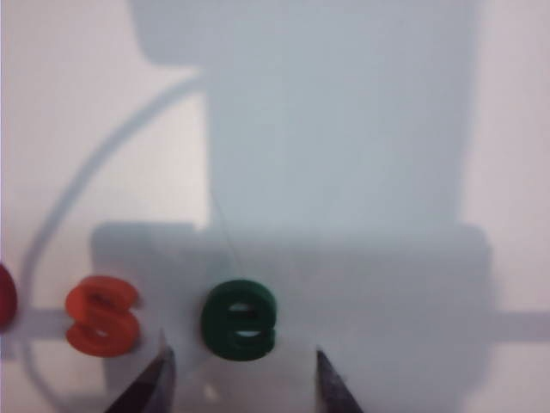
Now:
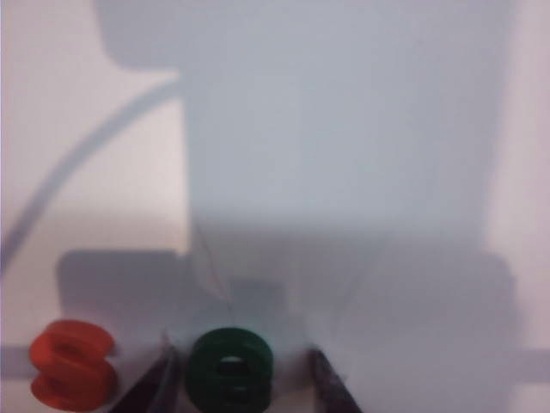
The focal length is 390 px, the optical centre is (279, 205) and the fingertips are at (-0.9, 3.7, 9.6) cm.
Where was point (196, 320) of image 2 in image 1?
[211, 275]
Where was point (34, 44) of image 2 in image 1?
[76, 39]
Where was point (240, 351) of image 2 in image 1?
[247, 297]
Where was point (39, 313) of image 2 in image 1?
[75, 270]
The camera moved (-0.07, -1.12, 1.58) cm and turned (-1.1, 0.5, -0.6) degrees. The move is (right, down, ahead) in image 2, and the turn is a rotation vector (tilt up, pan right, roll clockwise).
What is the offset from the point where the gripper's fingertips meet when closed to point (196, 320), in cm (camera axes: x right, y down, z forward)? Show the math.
Same point in image 1: (211, 275)
Lens distortion: small
Without the rotation = (211, 275) rotated by (1.1, -0.5, 0.6) degrees = (207, 267)
Shift in y = 267 − 320 = -53 px
Pixels from centre = 267 − 205 = 62 px
Depth = (focal length × move down − pixels from centre × move ahead) ÷ shift = (390 × (-1.12) − 62 × 1.58) ÷ (-53) = (-436.8 − 97.96) ÷ (-53) = -534.76 ÷ (-53) = 10.1 cm
Right of the camera = (x − centre x) × depth ÷ focal length = (196 − 279) × 10.1 ÷ 390 = -2.1 cm
Down from the camera = (y − centre y) × depth ÷ focal length = (320 − 205) × 10.1 ÷ 390 = 3.0 cm
Offset = (right, down, depth) − fingertips = (-2.1, 3.0, 10.1) − (-0.9, 3.7, 9.6) = (-1.2, -0.7, 0.5) cm
Is that point where the fingertips would close? maybe
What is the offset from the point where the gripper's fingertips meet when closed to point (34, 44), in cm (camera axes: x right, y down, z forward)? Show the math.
Same point in image 1: (76, 39)
Lens distortion: small
Without the rotation = (76, 39) rotated by (1.1, -0.5, 0.6) degrees = (72, 27)
Shift in x = 72 − 34 = 38 px
Pixels from centre = 72 − 279 = -207 px
Depth = (focal length × move right − pixels from centre × move ahead) ÷ shift = (390 × (-0.07) − (-207) × 1.58) ÷ 38 = (-27.3 − (-327.06)) ÷ 38 = 299.76 ÷ 38 = 7.9 cm
Right of the camera = (x − centre x) × depth ÷ focal length = (34 − 279) × 7.9 ÷ 390 = -5.0 cm
Down from the camera = (y − centre y) × depth ÷ focal length = (44 − 205) × 7.9 ÷ 390 = -3.3 cm
Offset = (right, down, depth) − fingertips = (-5.0, -3.3, 7.9) − (-0.9, 3.7, 9.6) = (-4.1, -7.0, -1.7) cm
Is that point where the fingertips would close? no
